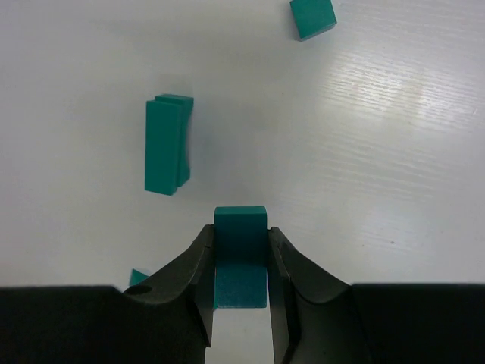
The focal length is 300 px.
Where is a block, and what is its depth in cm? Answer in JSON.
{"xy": [239, 227], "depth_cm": 13.7}
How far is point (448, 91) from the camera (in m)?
0.22
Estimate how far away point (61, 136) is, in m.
0.29
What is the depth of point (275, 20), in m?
0.22
